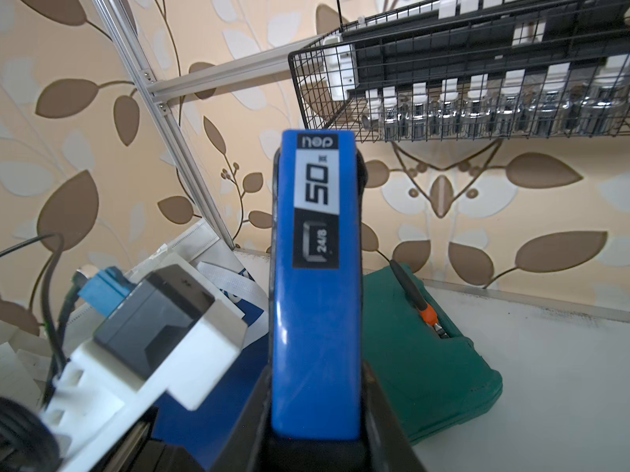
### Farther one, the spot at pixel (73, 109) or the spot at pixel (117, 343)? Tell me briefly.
Probably the spot at pixel (73, 109).

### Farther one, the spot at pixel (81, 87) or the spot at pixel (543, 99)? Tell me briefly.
Probably the spot at pixel (81, 87).

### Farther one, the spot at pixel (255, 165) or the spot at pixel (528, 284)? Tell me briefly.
Probably the spot at pixel (255, 165).

